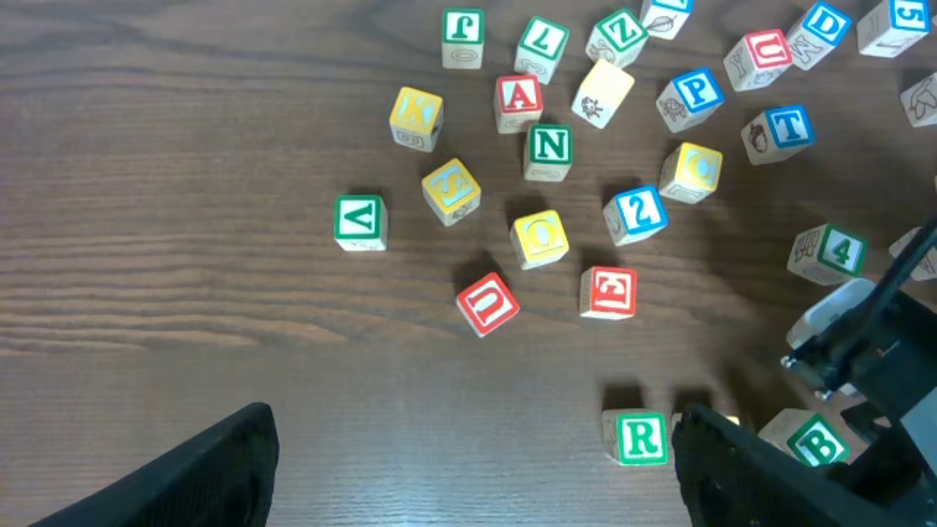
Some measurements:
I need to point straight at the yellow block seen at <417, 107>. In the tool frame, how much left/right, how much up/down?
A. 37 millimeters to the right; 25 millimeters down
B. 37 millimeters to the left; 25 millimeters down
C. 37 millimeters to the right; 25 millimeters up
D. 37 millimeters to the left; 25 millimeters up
D. 37 millimeters to the left; 25 millimeters up

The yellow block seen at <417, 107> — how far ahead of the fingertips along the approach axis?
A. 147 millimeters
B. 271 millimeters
B. 271 millimeters

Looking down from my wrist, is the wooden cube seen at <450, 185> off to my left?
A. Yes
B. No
A. Yes

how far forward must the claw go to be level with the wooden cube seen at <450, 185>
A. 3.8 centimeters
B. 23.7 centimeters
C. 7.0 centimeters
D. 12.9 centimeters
B. 23.7 centimeters

